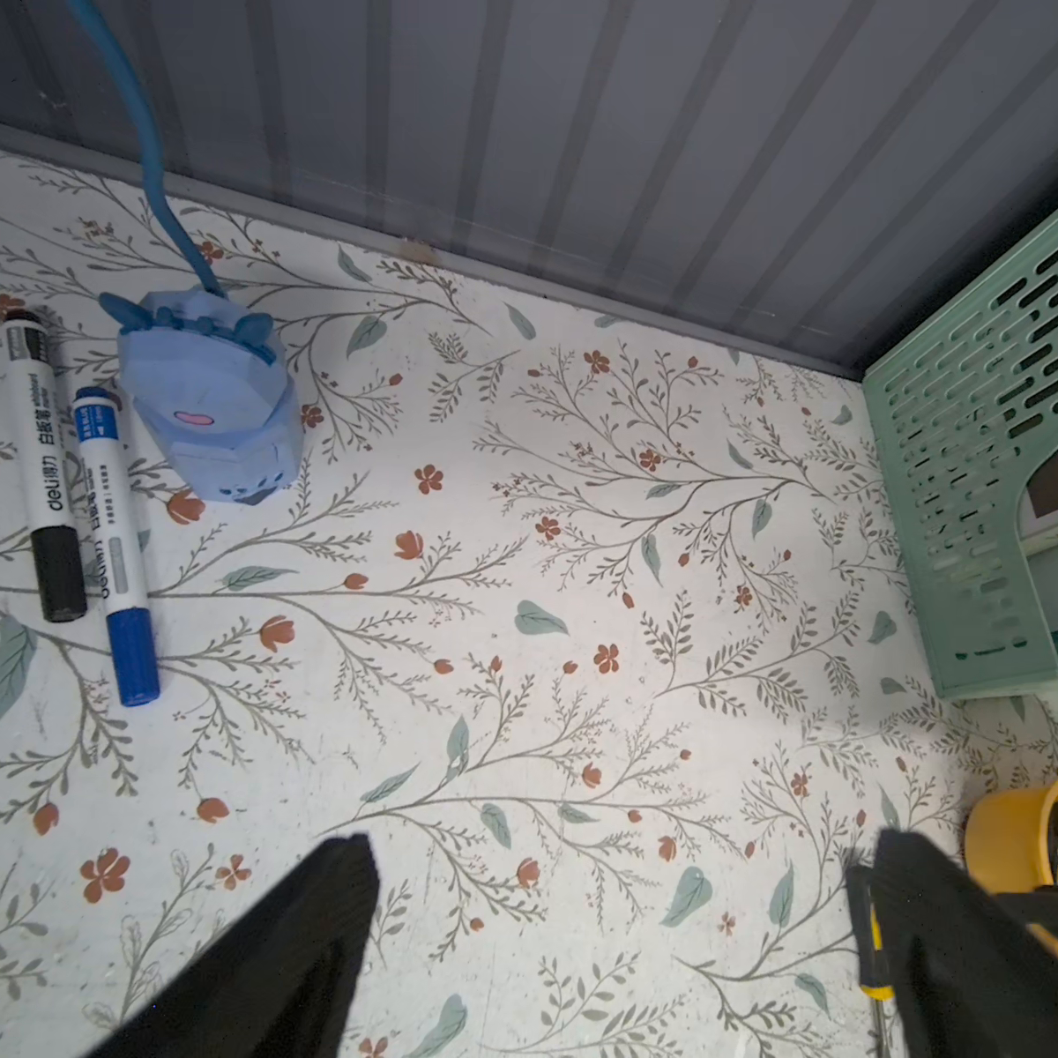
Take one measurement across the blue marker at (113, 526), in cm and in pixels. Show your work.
Physical size ≈ 14.0 cm
Endpoints: (92, 387), (142, 704)
Size in pixels = √((142 − 92)² + (704 − 387)²) = 321 px
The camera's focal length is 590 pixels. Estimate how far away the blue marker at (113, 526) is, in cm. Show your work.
Distance from the camera = focal length × physical size / size in pixels = 590 × 14.0 / 321 = 25.7 cm
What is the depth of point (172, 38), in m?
0.30
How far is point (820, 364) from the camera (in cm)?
50.2
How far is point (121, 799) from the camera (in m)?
0.24
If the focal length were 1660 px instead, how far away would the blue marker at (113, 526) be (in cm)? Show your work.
Distance from the camera = focal length × physical size / size in pixels = 1660 × 14.0 / 321 = 72.4 cm
